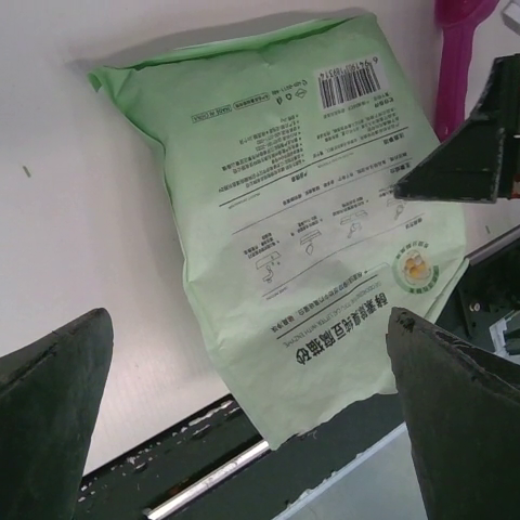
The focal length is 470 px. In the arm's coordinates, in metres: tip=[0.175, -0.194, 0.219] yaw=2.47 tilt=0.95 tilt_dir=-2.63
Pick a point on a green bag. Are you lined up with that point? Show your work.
Green bag: pixel (278, 118)
Going straight down, the gripper lands at: (114, 278)
Error right in the picture ≈ 0.110 m
Error up in the picture ≈ 0.117 m
Picture right, in the arm's axes = (cos(yaw), sin(yaw)) = (cos(2.47), sin(2.47)) = (-0.783, 0.622)
Picture up, in the arm's axes = (-sin(yaw), cos(yaw)) = (-0.622, -0.783)
Move = error right × picture right + error up × picture up = 0.110 × (-0.783, 0.622) + 0.117 × (-0.622, -0.783) = (-0.159, -0.023) m
New position = tip + move = (0.175, -0.194) + (-0.159, -0.023) = (0.016, -0.217) m
Length of the move = √((-0.159)² + (-0.023)²) = 0.161 m
Lined up (within 0.02 m)? 0.161 ≥ 0.02, so no
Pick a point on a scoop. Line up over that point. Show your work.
Scoop: pixel (466, 22)
Going straight down, the gripper lands at: (114, 278)
Error right in the picture ≈ 0.320 m
Error up in the picture ≈ 0.237 m
Picture right, in the arm's axes = (cos(yaw), sin(yaw)) = (cos(2.47), sin(2.47)) = (-0.783, 0.622)
Picture up, in the arm's axes = (-sin(yaw), cos(yaw)) = (-0.622, -0.783)
Move = error right × picture right + error up × picture up = 0.320 × (-0.783, 0.622) + 0.237 × (-0.622, -0.783) = (-0.398, 0.013) m
New position = tip + move = (0.175, -0.194) + (-0.398, 0.013) = (-0.223, -0.181) m
Length of the move = √((-0.398)² + 0.013²) = 0.398 m
Already lined up (within 0.02 m)? 0.398 ≥ 0.02, so no
